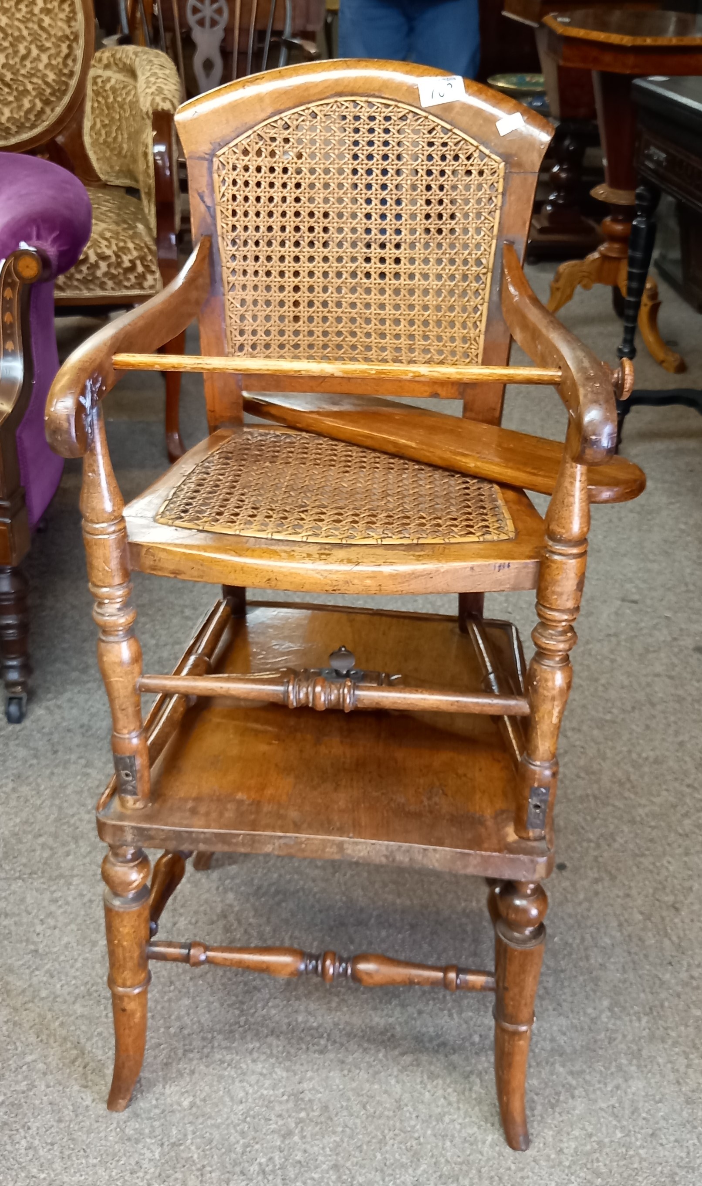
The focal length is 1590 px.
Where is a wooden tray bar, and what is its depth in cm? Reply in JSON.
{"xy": [344, 368], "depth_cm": 120.2}
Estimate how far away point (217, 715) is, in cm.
139.4
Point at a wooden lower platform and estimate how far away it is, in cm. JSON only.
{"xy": [343, 757], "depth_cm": 134.6}
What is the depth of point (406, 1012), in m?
1.482
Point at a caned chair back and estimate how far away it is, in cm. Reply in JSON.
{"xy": [358, 215], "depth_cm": 146.9}
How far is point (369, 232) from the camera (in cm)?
148.1
